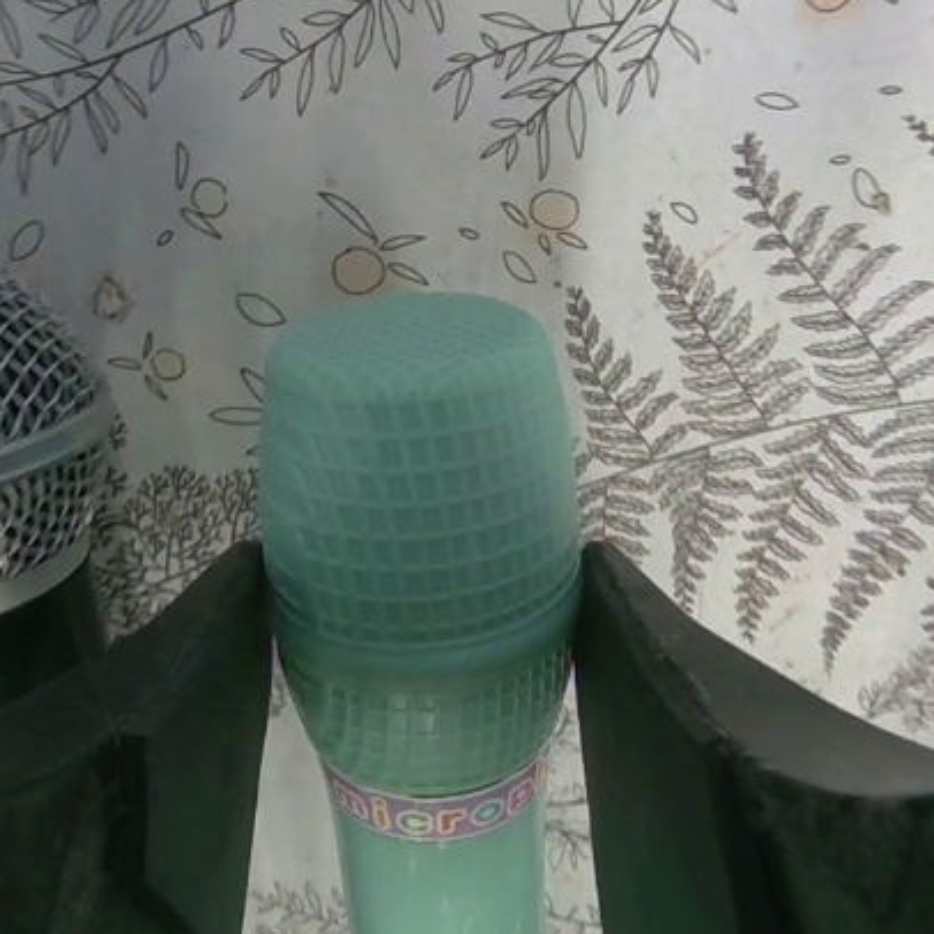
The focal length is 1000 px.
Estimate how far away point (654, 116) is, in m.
0.162
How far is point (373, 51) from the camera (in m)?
0.156
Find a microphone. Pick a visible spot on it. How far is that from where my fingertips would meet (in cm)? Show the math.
Where the fingertips would meet: pixel (425, 566), depth ≈ 14.9 cm
Microphone: pixel (417, 472), depth ≈ 11.8 cm
Forward = object depth − fingertip depth = 11.8 − 14.9 = -3.1 cm
Right of the fingertips ≈ -0.1 cm
Down from the fingertips ≈ -1.5 cm
Straight-line distance = √(forward² + right² + down²) = √((-3.1)² + (-0.1)² + (-1.5)²) = 3.4 cm
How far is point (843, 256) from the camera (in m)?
0.171
